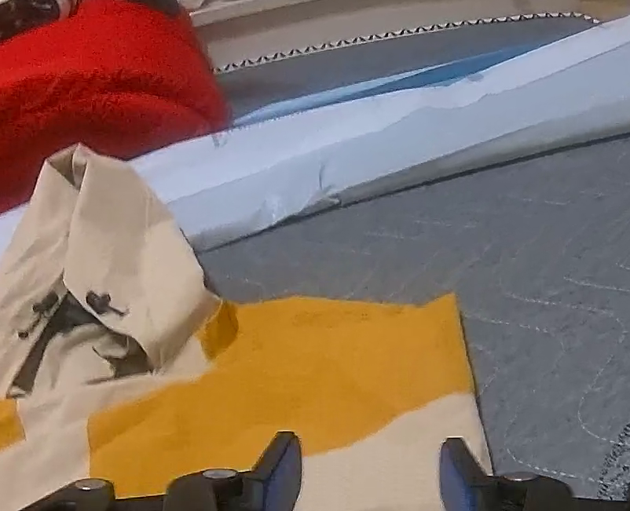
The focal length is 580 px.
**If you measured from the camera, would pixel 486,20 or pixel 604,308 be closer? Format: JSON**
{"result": "pixel 604,308"}

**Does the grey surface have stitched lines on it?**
Yes, light stitched lines run across the grey surface.

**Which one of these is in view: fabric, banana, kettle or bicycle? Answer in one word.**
Fabric

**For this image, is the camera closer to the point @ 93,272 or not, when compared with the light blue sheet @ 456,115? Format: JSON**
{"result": true}

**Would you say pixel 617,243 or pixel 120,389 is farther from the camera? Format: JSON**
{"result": "pixel 617,243"}

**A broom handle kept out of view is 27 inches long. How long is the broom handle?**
27 inches

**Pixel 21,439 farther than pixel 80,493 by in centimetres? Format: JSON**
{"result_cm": 29.6}

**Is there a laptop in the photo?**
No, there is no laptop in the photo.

